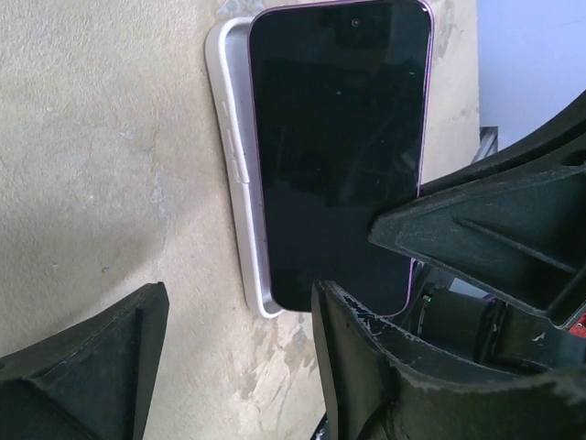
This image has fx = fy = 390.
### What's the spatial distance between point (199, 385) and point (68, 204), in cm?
My estimate is 11.4 cm.

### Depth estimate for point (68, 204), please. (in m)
Somewhere near 0.131 m.

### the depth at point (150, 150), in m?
It's about 0.154 m away.

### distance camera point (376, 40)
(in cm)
Roughly 15.2 cm from the viewpoint.

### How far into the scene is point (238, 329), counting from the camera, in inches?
Close to 8.4 in.

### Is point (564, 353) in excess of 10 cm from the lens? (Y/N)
Y

